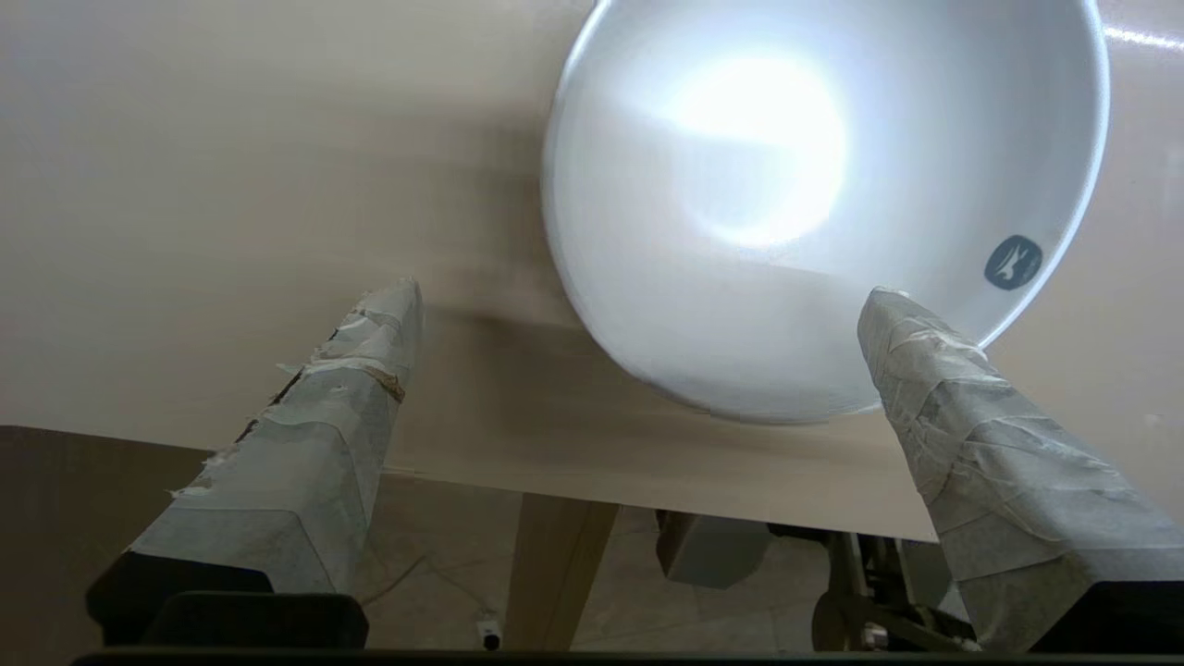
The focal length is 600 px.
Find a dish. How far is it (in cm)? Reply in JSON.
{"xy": [814, 185], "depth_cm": 17.6}
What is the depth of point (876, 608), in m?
0.88
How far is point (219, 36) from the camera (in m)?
0.17
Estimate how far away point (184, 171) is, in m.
0.18
